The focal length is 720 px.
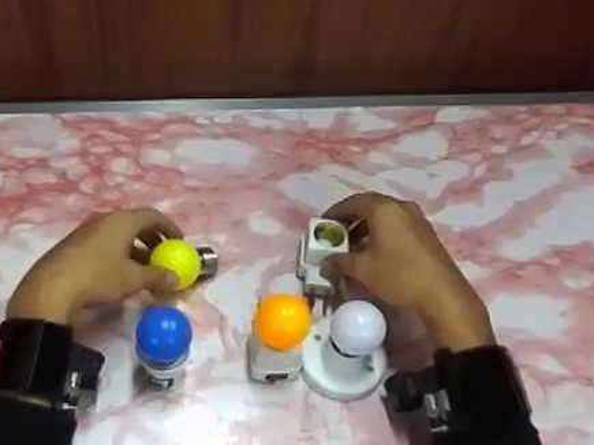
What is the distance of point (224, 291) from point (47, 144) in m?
0.253

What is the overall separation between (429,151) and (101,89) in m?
0.371

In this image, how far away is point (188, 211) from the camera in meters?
0.706

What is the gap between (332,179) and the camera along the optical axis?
29.80 inches

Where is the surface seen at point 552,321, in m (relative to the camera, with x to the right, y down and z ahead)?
(0.234, 0.092, 0.697)

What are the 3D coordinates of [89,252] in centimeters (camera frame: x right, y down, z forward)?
(-15.7, 2.2, 52.6)

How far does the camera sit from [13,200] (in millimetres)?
679

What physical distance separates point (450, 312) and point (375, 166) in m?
0.260

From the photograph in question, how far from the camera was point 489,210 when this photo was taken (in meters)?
0.765

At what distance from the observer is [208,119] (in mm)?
785

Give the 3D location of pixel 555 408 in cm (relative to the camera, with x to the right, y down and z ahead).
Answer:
(21.9, 15.9, 64.3)

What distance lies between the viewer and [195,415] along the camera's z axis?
0.583 meters

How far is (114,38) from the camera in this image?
751 millimetres

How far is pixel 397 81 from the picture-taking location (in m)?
0.872

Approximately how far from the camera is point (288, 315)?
56.3 centimetres
